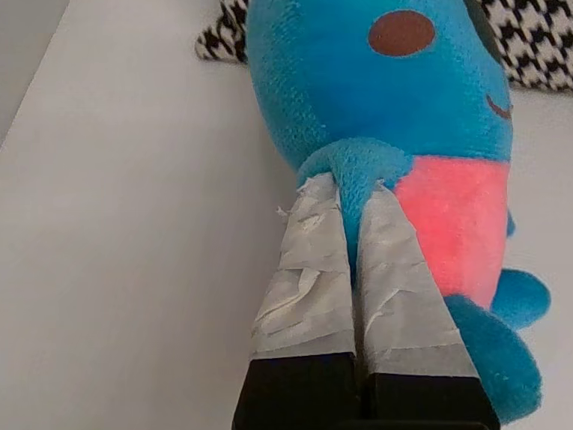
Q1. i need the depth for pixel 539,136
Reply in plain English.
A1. 0.358m from the camera.

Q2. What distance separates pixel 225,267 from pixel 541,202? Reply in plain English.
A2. Estimated: 0.204m.

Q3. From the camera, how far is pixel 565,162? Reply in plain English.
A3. Depth: 0.339m.

